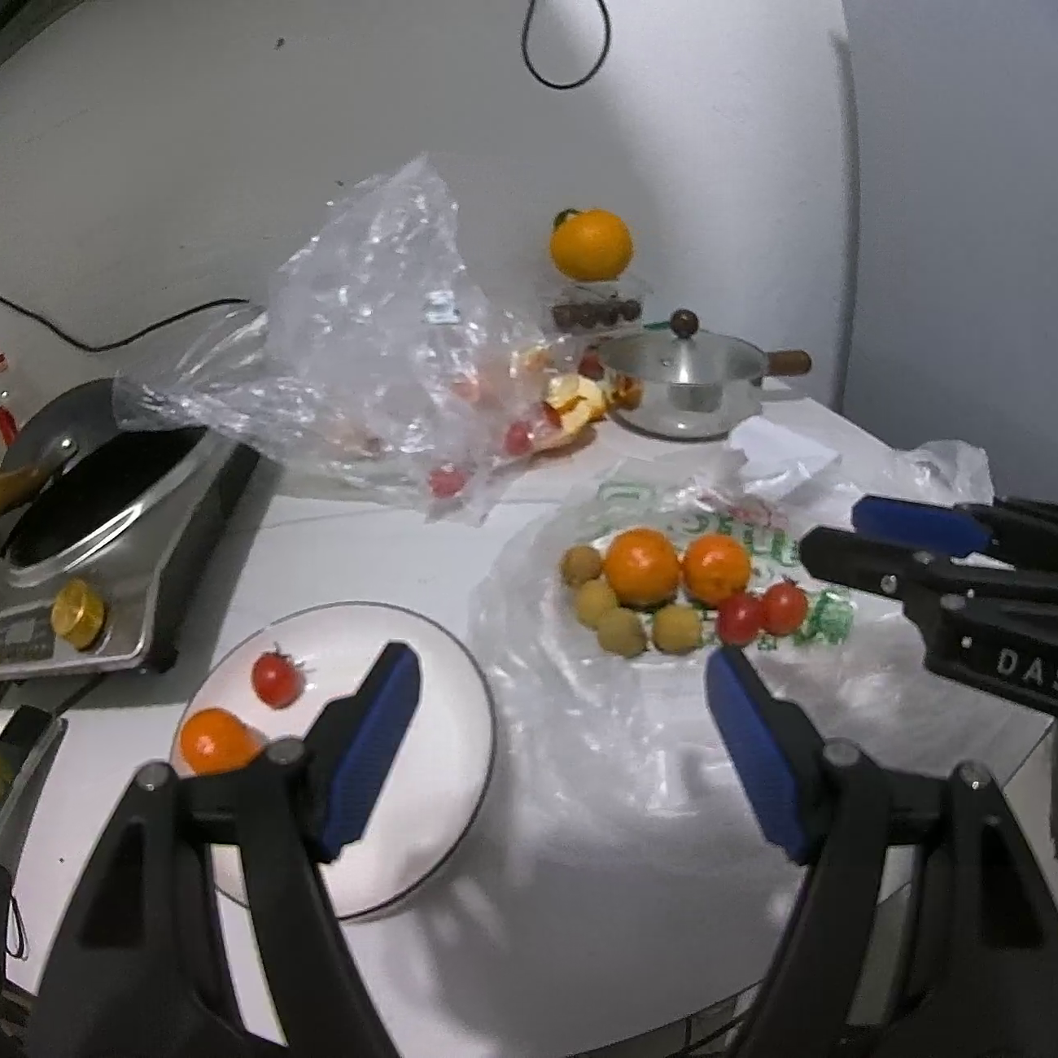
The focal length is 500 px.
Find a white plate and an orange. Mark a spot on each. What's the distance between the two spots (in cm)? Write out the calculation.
White plate: pixel (438, 780), depth ≈ 20.2 cm
Orange: pixel (641, 563), depth ≈ 27.0 cm
Difference in the image plane ≈ 13.9 cm
Depth difference = 27.0 - 20.2 = 6.8 cm
Straight-line distance = sqrt(difference in the image plane^2 + depth difference^2) = sqrt(13.9^2 + 6.8^2) = 15.5 cm
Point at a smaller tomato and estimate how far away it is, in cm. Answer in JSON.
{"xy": [786, 604], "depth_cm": 24.9}
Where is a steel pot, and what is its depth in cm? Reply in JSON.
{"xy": [682, 383], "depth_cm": 41.4}
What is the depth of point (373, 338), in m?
0.34
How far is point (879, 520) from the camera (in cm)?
16.4
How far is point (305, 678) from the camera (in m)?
0.25
